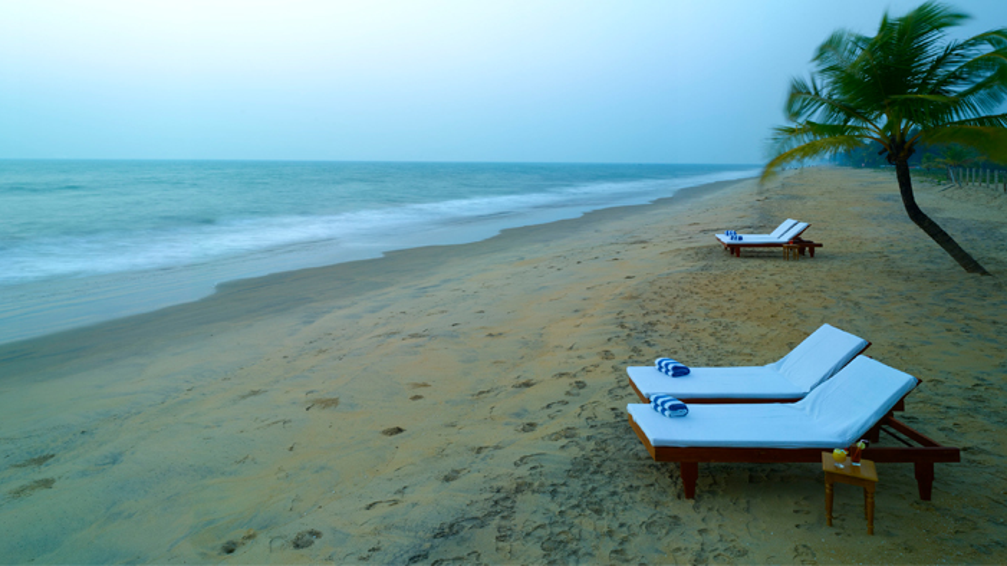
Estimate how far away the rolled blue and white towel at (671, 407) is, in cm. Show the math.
Opposite edges: (650, 400), (688, 412)
True size ≈ 26.6 cm
Size in pixels = √((688 - 650)² + (412 - 400)²) = 40 px
Focal length ≈ 570 px
Distance from the camera = focal length × true size / size in pixels = 570 × 26.6 / 40 = 379.1 cm
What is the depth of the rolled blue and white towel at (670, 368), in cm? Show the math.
Opposite edges: (654, 361), (690, 373)
True size ≈ 29.4 cm
Size in pixels = √((690 - 654)² + (373 - 361)²) = 38 px
Distance from the camera = focal length × true size / size in pixels = 570 × 29.4 / 38 = 441.0 cm
